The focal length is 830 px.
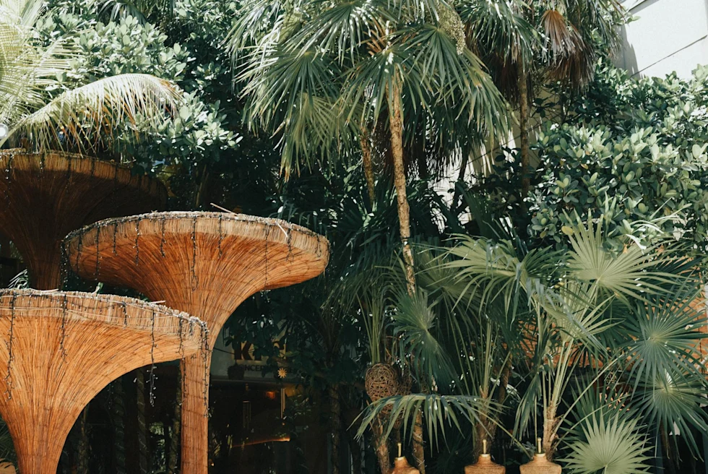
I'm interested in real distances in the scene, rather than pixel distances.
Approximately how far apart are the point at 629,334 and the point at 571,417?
2522mm

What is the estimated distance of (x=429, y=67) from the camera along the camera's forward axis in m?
7.34

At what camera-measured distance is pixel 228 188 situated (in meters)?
9.70

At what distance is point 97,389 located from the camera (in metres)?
5.59

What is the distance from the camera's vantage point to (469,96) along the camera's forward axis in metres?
7.23

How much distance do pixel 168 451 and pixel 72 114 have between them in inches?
250

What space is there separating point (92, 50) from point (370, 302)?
3.60 m

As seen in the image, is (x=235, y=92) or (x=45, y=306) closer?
(x=45, y=306)

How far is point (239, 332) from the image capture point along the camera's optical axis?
352 inches

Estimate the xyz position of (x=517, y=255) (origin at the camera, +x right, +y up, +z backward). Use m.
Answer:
(1.53, -0.17, -7.69)

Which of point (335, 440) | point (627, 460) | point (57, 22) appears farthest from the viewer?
point (335, 440)

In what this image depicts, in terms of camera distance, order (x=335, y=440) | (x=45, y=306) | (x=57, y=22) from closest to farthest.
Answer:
(x=45, y=306) → (x=57, y=22) → (x=335, y=440)

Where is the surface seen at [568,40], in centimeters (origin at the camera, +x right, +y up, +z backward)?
(219, 200, -840)

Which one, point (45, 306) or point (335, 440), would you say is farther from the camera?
point (335, 440)

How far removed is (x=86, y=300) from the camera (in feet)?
16.1

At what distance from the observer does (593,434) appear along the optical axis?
21.8 ft

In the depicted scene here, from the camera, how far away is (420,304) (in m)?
7.15

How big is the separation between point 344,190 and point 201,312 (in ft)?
9.52

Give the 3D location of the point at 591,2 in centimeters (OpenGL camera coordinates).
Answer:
(250, 247, -868)

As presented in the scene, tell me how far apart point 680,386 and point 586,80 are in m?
3.64

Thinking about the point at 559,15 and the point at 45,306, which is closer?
the point at 45,306

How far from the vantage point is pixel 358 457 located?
10062 mm

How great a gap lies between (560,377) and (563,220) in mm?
1467
